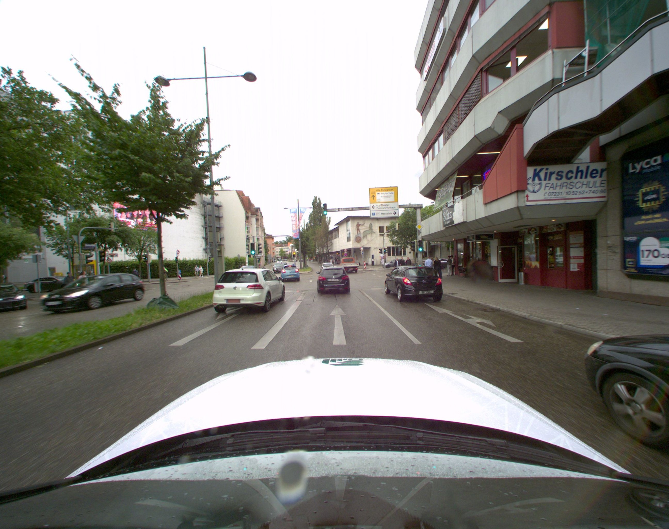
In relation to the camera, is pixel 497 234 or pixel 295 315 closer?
pixel 295 315

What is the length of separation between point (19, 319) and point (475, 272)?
22.3 metres

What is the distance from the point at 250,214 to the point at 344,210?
60.2 meters

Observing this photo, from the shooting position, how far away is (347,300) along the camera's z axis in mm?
10648

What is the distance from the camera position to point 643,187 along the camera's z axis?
7108 mm

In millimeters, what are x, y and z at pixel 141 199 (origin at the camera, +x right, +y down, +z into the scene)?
(-6222, -1972, 7871)

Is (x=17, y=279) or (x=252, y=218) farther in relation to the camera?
(x=252, y=218)

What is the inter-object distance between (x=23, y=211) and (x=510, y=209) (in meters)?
33.9

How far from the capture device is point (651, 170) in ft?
22.7

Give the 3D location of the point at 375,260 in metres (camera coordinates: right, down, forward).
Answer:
(7.36, -0.46, 51.12)

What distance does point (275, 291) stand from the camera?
954 centimetres

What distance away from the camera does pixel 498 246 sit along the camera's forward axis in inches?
576

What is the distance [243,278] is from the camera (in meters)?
7.86

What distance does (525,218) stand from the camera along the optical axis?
879 cm

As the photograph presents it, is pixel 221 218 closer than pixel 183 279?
No

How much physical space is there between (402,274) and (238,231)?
221ft

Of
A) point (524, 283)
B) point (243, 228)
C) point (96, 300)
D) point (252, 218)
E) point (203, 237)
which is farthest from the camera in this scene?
point (252, 218)

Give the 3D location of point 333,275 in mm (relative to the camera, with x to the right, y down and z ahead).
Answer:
(-306, 642, 12827)

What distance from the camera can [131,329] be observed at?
19.1 feet

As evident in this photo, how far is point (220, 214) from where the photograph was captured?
227 ft

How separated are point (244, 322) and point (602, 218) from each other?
12256mm

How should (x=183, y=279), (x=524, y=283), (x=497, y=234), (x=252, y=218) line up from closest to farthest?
(x=524, y=283) < (x=497, y=234) < (x=183, y=279) < (x=252, y=218)

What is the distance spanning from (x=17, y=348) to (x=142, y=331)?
1.88 meters
